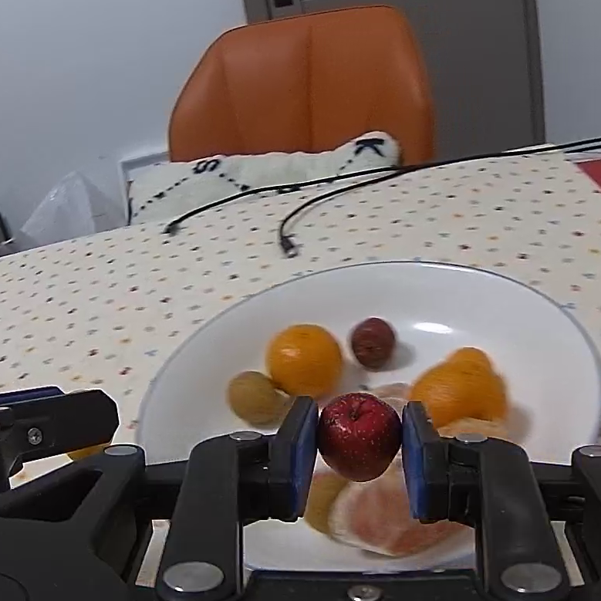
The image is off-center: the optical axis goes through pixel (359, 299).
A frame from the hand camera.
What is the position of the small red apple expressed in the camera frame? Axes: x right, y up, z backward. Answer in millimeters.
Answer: -1, -36, -125
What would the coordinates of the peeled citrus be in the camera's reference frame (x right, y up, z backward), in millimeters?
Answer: 8, -90, -192
